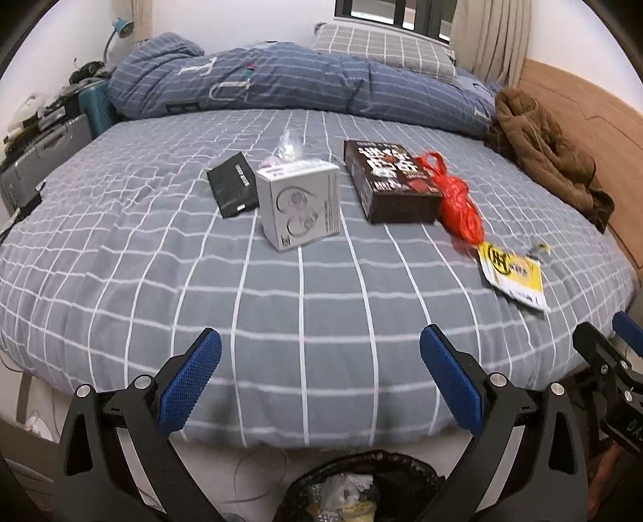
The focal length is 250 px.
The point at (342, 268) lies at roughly 8.4 in from the camera.
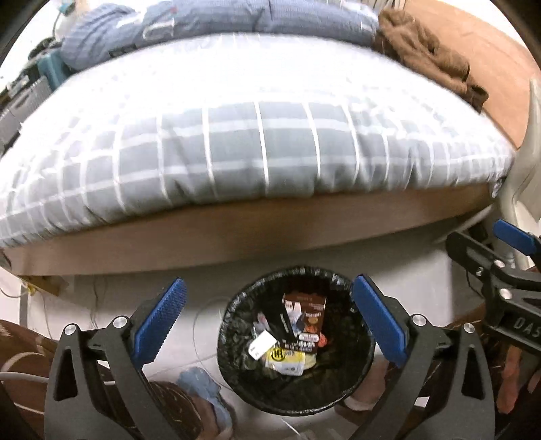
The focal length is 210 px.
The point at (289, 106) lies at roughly 7.1 in from the camera.
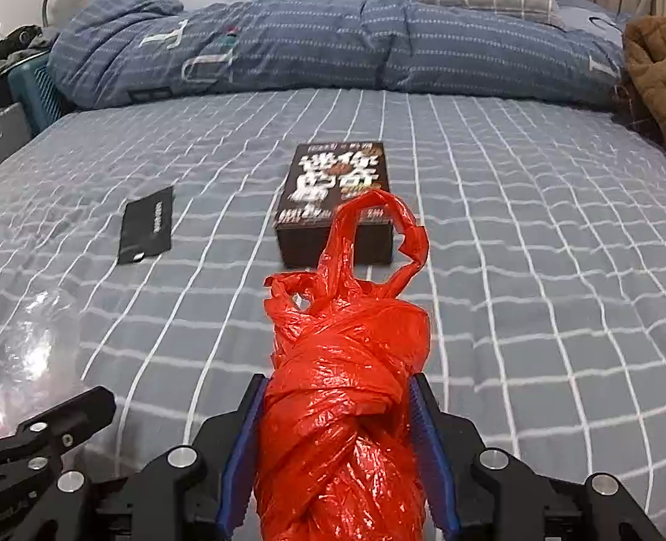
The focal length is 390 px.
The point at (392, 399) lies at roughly 4.1 in from the camera.
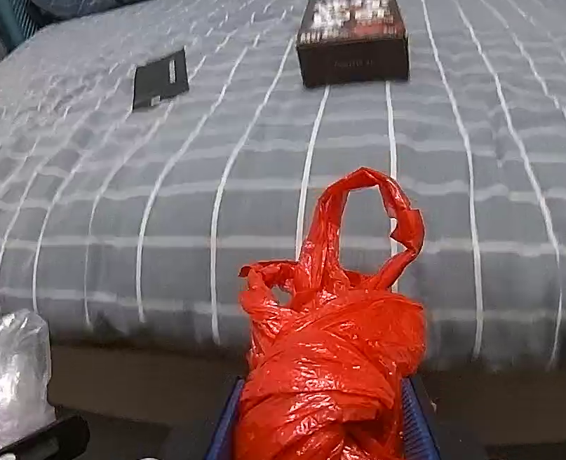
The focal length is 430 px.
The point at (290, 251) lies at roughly 8.9 in from the camera.
